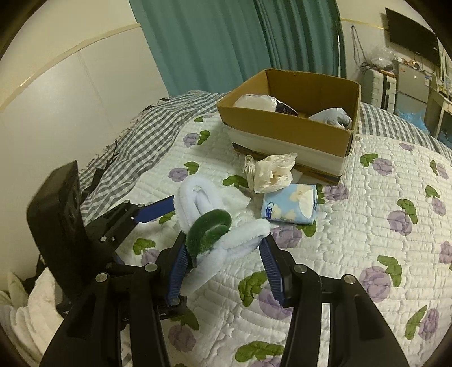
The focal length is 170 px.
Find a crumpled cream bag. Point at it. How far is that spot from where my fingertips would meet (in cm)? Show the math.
Where the fingertips would meet: at (226, 237), depth ≈ 12.9 cm
Crumpled cream bag: at (274, 172), depth ≈ 20.9 cm
Forward = object depth - fingertip depth = 20.9 - 12.9 = 8.0 cm
Right of the fingertips ≈ 5.9 cm
Down from the fingertips ≈ -5.8 cm
Straight-line distance = √(forward² + right² + down²) = √(8.0² + 5.9² + (-5.8)²) = 11.5 cm
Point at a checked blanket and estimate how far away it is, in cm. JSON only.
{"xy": [141, 147], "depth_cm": 40.4}
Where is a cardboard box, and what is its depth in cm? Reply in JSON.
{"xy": [285, 127], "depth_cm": 21.6}
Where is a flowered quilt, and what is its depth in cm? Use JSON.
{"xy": [367, 225], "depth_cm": 17.1}
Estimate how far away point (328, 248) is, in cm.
16.9
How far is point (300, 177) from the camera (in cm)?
27.5
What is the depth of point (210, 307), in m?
0.178
